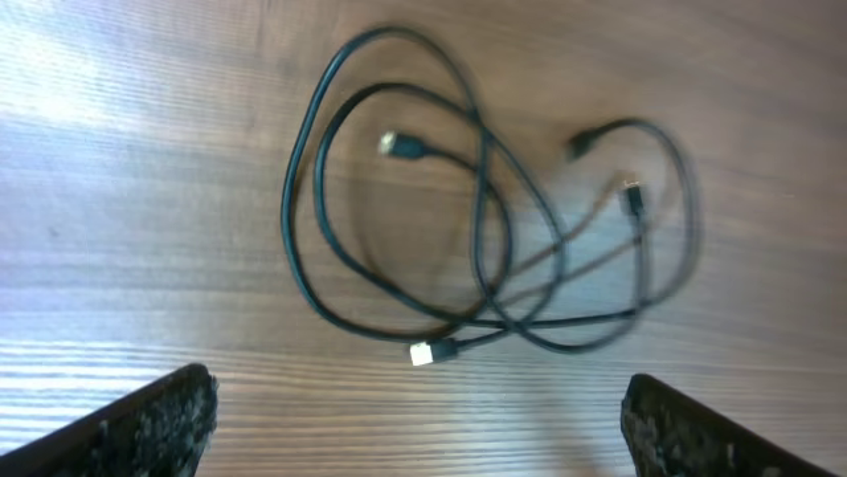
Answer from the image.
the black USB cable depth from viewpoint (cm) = 31
